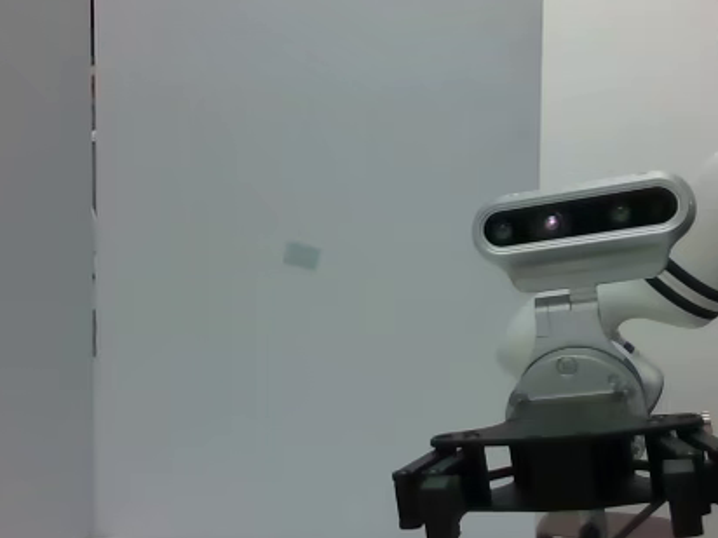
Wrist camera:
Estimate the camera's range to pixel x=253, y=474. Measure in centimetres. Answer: 96.0 centimetres.
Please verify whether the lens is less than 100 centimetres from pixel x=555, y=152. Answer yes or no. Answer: No
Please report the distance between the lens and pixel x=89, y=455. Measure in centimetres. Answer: It's 98.5 centimetres away.
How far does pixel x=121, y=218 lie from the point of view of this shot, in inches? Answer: Around 38.9 inches.
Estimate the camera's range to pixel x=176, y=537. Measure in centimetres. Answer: Estimated at 97.4 centimetres.
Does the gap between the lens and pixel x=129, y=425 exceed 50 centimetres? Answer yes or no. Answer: Yes
